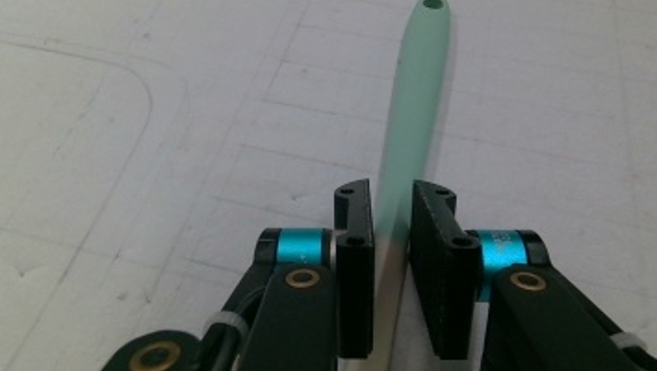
Operator: which one closer to camera, the slim mint-green handle seen at <416, 86> or point <412, 319>? Tell me briefly.
Robot: Going with point <412, 319>.
Operator: distance from point <296, 140> to the slim mint-green handle seen at <416, 86>? Tell me briefly.
Robot: approx 4.4 cm
Operator: Judging from the image, how far is point <435, 115> from point <412, 319>? Tell me briefly.
Robot: Approximately 7.1 cm.
Operator: Need depth of point <296, 140> from the camera. Tell me briefly.
Robot: That's 13.0 cm.
